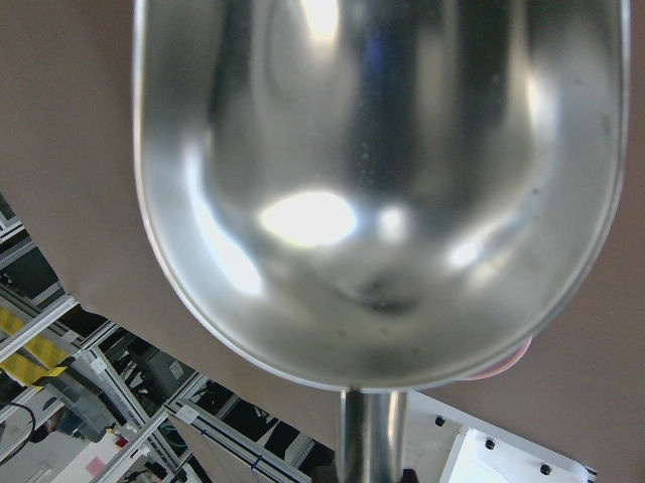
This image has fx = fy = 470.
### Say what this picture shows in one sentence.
A shiny, silver scoop-like tool fills much of the view above a plain brownish surface, with metal framing visible at the lower left.

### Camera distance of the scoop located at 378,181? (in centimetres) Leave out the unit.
13.4

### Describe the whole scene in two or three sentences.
A large, curved, shiny silver tool is held close to the camera, with a narrow neck at the bottom of the view. Behind it is a plain brown surface with a bit of a pinkish, rounded object peeking out from under the tool's edge. Metal framing, cables and some yellow material are at the lower left, and a white part with dark screws or holes is at the bottom.

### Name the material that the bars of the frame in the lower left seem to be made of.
Metal, probably aluminium

